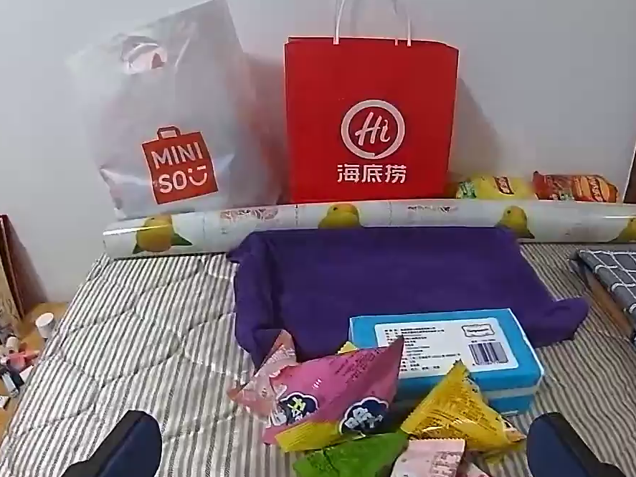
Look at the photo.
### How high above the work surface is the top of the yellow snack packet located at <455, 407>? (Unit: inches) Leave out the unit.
2.8

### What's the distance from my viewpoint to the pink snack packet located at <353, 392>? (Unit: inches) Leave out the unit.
10.7

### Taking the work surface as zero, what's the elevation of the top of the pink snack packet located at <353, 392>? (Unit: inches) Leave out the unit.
4.4

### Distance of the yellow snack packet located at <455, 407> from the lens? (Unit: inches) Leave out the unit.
11.8

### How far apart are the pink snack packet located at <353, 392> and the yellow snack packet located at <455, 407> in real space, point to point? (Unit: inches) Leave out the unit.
3.2

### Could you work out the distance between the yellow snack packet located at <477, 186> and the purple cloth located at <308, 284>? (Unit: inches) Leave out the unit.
13.1

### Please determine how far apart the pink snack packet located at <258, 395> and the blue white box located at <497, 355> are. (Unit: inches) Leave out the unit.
8.0

